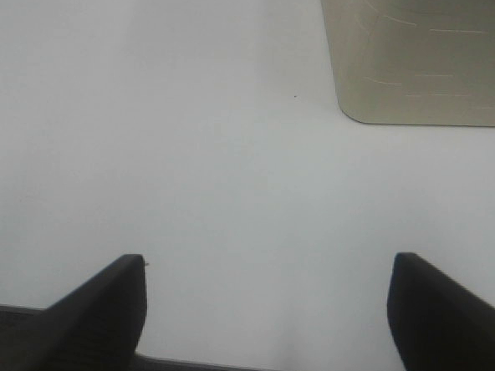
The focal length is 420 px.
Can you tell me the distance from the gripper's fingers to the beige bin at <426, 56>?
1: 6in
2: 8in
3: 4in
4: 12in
4
